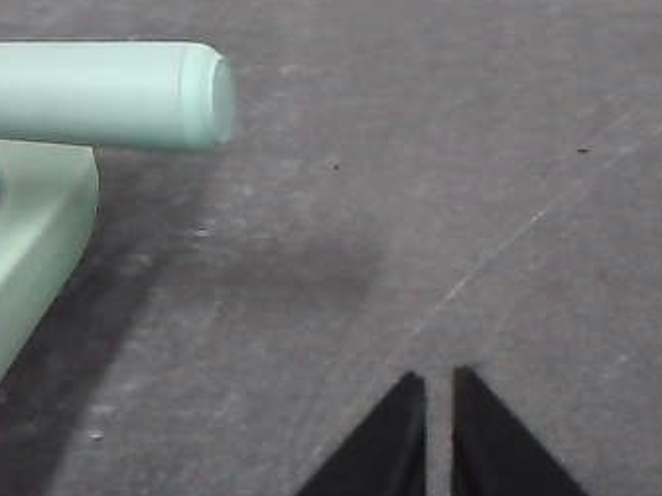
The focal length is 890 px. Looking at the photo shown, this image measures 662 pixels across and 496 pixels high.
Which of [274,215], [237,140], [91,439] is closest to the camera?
[91,439]

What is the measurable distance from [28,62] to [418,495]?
0.194m

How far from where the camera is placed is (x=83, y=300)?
0.363m

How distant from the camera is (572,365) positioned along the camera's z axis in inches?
12.47

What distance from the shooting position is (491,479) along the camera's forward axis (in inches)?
3.57

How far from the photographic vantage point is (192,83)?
0.807 feet

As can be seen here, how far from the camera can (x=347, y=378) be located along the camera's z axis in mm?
318

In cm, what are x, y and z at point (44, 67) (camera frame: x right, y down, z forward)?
(-7.9, -5.0, 25.5)

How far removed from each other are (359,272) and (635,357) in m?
0.115

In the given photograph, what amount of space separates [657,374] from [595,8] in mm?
390

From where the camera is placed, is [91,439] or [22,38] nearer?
[91,439]

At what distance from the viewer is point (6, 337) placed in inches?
11.29

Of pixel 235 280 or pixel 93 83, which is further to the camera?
pixel 235 280

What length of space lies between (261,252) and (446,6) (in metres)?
0.326

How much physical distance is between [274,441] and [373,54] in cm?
32.6

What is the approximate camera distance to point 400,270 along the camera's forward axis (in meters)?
0.369

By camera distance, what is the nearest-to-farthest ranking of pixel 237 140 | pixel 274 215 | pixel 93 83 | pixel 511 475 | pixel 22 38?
pixel 511 475 < pixel 93 83 < pixel 274 215 < pixel 237 140 < pixel 22 38

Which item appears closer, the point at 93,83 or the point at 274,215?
the point at 93,83

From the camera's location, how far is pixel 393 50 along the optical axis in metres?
0.566

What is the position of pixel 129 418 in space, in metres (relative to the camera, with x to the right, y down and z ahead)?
(-0.066, 0.056, 0.309)

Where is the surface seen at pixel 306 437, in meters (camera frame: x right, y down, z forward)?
(-0.008, 0.062, 0.297)

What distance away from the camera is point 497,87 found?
51.3 centimetres

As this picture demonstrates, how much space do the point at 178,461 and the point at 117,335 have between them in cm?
6.9
